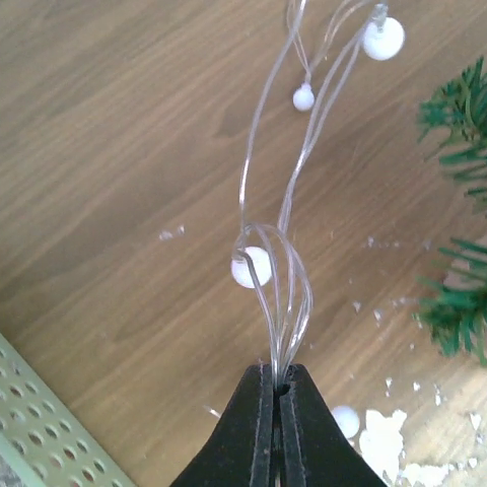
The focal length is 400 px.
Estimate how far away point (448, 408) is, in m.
0.25
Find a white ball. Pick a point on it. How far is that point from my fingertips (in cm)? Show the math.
Where the fingertips would meet: at (278, 390), depth ≈ 9.5 cm
White ball: at (345, 416), depth ≈ 24.8 cm
Forward = object depth − fingertip depth = 24.8 − 9.5 = 15.3 cm
Right of the fingertips ≈ 4.3 cm
Down from the fingertips ≈ 7.2 cm
Total distance = √(forward² + right² + down²) = √(15.3² + 4.3² + 7.2²) = 17.4 cm
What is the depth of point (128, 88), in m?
0.30
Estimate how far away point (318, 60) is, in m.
0.31
